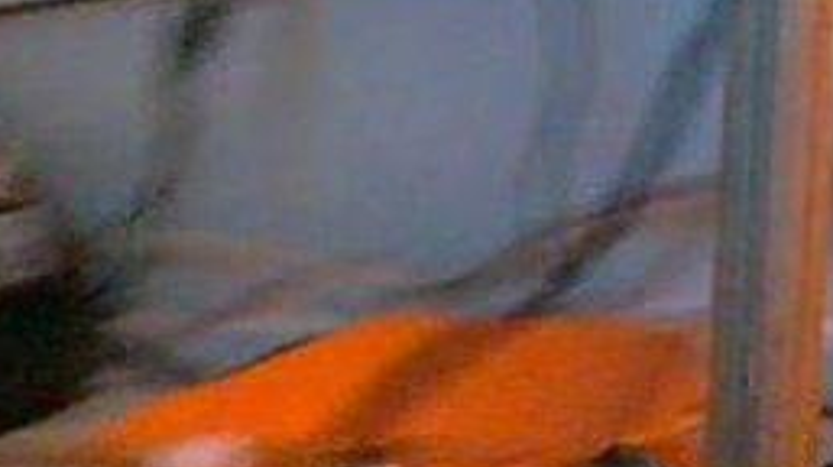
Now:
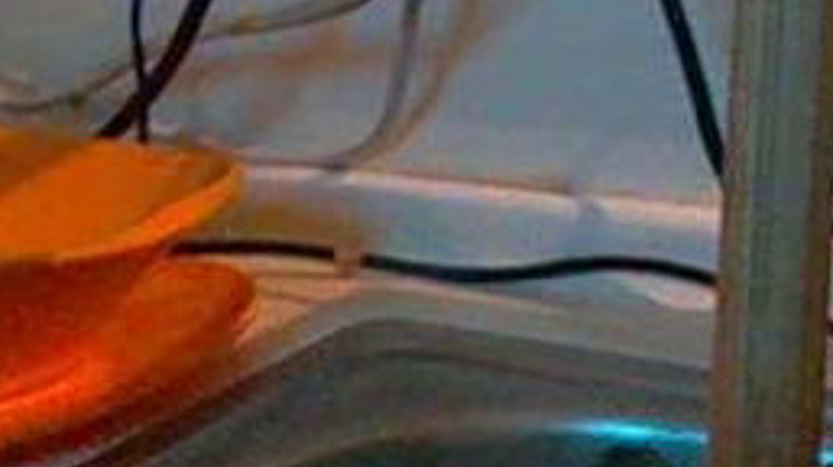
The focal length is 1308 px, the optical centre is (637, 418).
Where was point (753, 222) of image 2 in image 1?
moved
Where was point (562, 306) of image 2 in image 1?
out of view
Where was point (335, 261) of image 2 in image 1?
hidden
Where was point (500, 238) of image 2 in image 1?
out of view
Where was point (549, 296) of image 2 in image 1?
out of view
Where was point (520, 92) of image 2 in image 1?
out of view
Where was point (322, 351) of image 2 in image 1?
out of view
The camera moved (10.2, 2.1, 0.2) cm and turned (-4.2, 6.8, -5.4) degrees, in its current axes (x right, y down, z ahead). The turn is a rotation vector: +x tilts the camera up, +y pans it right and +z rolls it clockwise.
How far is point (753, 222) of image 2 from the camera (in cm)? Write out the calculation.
In image 1: it moved, so can't triangulate
Estimated depth: about 8.1 cm
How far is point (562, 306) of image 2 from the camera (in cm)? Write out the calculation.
In image 1: out of view, so can't triangulate
Estimated depth: about 47.3 cm
